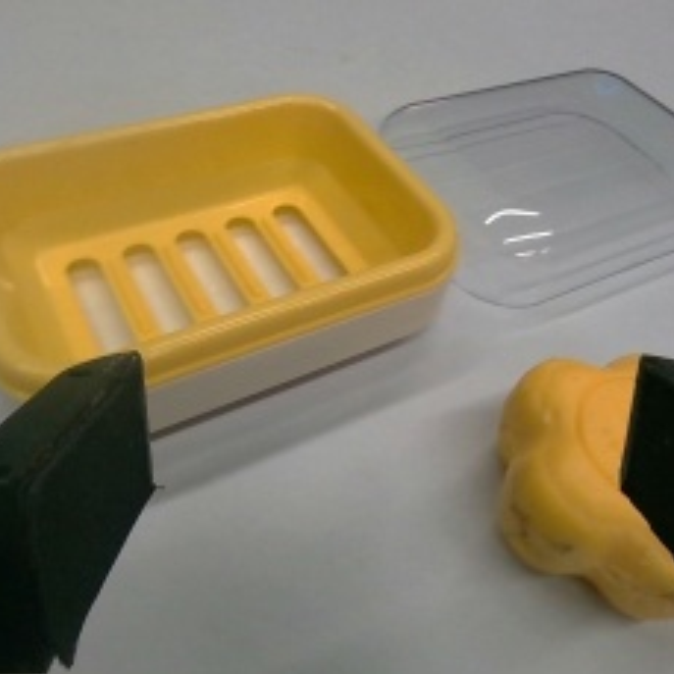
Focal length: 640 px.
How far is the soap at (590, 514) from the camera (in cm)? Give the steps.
True span ≈ 6.1 cm
Edge pixels: (544, 360), (619, 611)
Span in the image = √((619 - 544)² + (611 - 360)²) = 262 px
Distance = focal length · true span / span in the image = 640 · 6.1 / 262 = 14.9 cm
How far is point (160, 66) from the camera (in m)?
0.29
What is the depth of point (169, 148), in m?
0.20
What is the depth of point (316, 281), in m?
0.20
